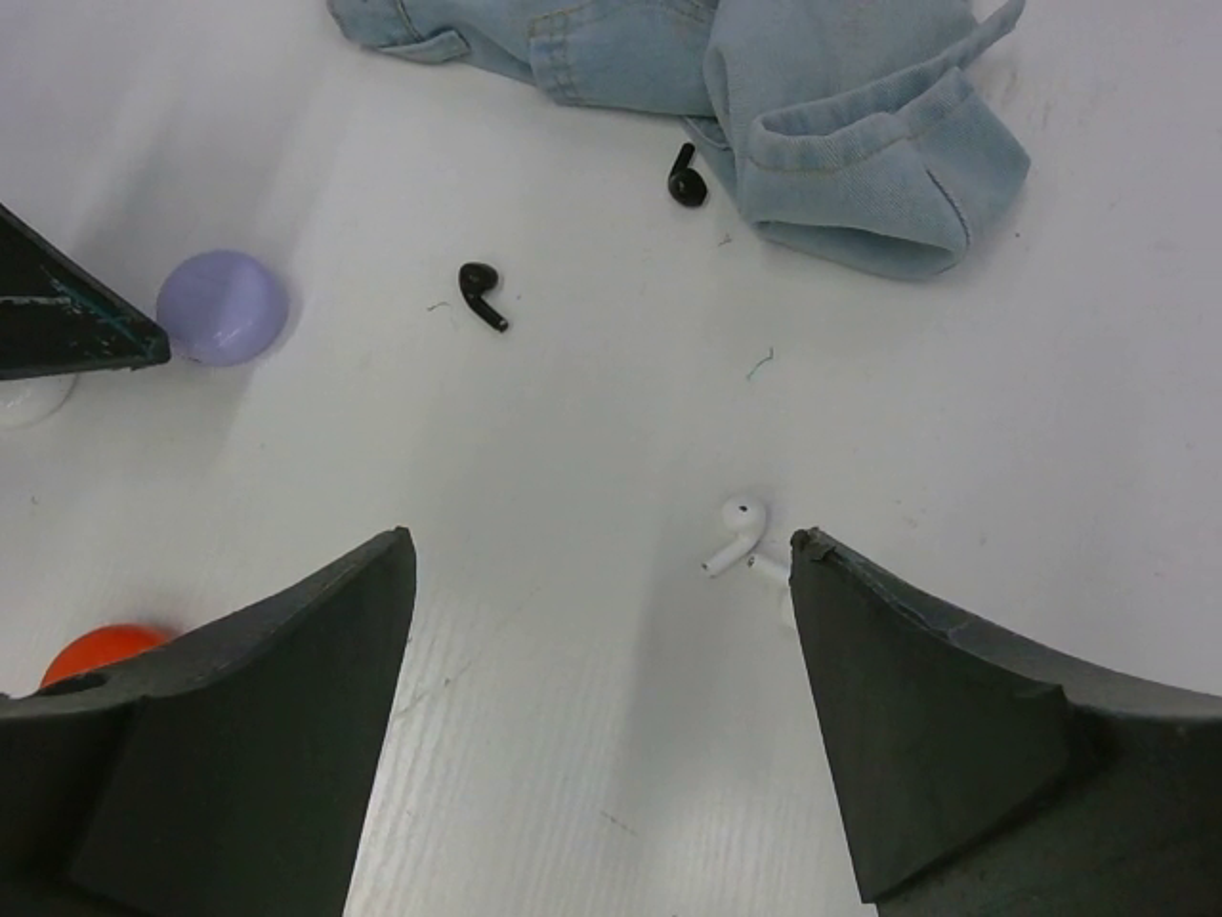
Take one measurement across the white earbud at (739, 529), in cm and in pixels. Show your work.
Real size ≈ 2.7 cm
Edges: (726, 569), (750, 498)
Size in pixels = √((750 − 726)² + (569 − 498)²) = 75 px
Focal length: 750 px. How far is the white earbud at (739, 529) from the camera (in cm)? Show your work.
Depth = focal length × real size / size in pixels = 750 × 2.7 / 75 = 27.0 cm
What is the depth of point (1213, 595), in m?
0.262
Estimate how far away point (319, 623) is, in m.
0.099
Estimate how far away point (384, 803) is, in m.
0.252
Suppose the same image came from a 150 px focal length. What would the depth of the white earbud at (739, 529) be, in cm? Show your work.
Depth = focal length × real size / size in pixels = 150 × 2.7 / 75 = 5.4 cm
